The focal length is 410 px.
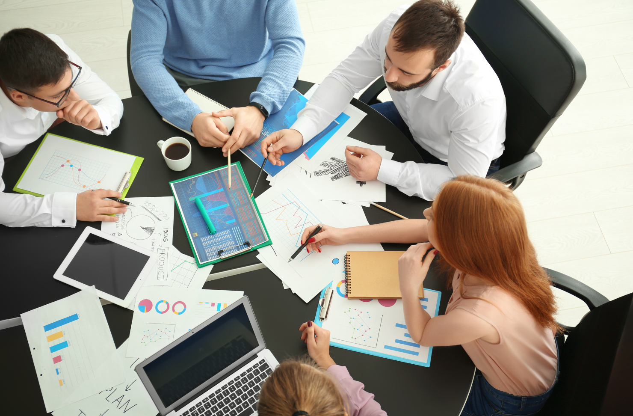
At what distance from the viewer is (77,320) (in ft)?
3.87

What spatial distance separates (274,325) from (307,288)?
0.15 meters

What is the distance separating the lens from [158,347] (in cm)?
114

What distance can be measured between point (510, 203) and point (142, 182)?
116 cm

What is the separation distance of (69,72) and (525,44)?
158 cm

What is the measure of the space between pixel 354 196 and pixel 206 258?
536 mm

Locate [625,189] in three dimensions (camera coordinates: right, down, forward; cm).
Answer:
(181, -11, 240)

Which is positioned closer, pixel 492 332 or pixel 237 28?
pixel 492 332

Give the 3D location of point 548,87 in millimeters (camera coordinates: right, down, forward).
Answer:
(777, -404, 1373)

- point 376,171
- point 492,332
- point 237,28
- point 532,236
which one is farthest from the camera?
point 532,236

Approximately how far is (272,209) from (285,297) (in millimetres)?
307

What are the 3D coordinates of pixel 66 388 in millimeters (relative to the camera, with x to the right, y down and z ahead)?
(-663, 480, 1090)

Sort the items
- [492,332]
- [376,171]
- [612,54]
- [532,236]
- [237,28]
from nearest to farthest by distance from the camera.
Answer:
[492,332], [376,171], [237,28], [532,236], [612,54]

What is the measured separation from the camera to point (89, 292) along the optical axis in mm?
1209

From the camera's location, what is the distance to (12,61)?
1307 mm

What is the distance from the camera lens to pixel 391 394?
1085 millimetres

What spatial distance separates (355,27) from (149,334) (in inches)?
105

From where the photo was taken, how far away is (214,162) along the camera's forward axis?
1.48 m

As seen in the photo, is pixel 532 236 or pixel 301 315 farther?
pixel 532 236

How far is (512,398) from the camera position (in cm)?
122

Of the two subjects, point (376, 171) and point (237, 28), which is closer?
point (376, 171)

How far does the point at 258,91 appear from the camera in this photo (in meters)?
1.60

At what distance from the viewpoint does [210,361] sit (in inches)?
44.1
